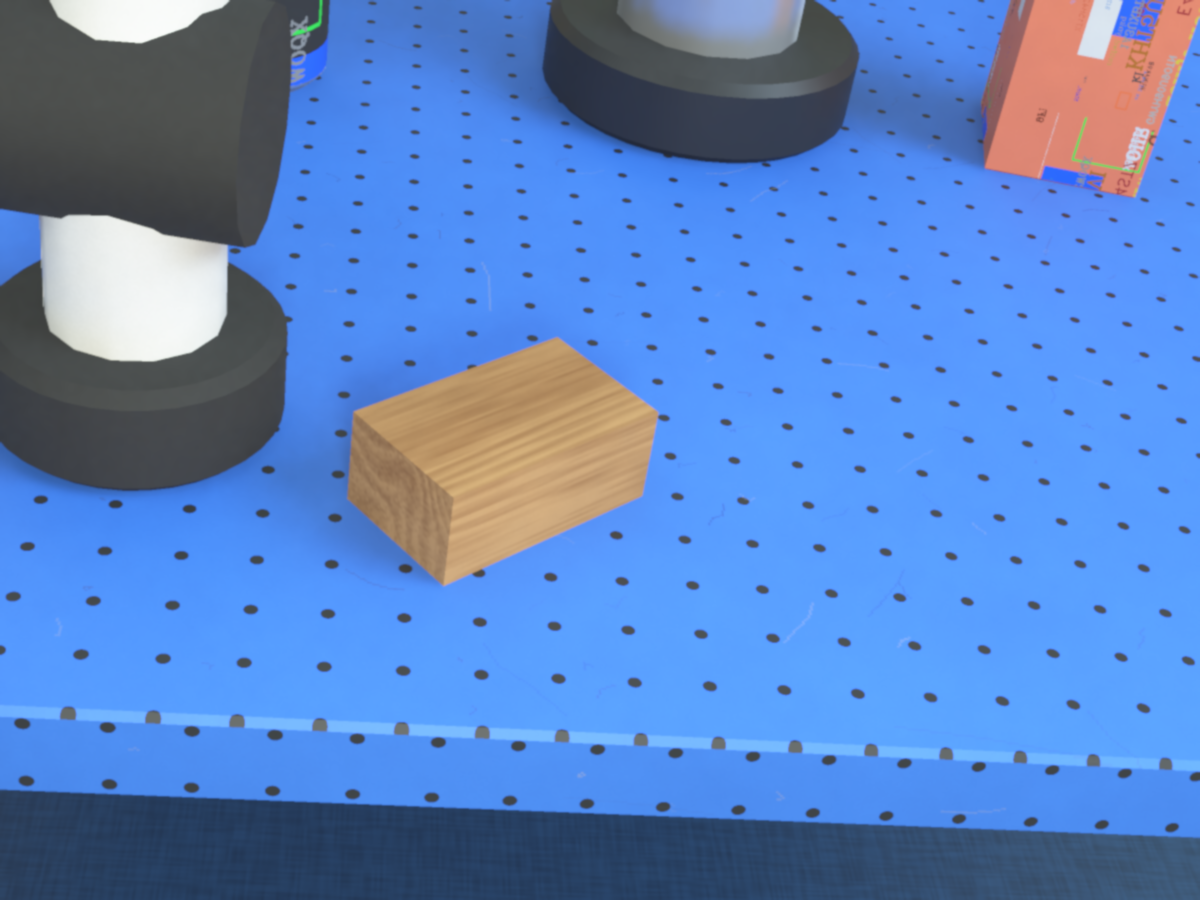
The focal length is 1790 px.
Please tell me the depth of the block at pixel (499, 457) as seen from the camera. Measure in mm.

495 millimetres

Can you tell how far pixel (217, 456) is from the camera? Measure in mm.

512 millimetres

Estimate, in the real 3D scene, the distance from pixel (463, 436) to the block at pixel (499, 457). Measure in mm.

13 millimetres

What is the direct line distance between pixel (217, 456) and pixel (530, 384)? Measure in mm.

92 millimetres

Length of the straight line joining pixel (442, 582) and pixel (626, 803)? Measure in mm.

79 millimetres

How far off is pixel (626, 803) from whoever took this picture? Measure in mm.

473 millimetres

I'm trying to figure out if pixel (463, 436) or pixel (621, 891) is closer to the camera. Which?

pixel (463, 436)

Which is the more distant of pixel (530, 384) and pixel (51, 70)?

pixel (530, 384)

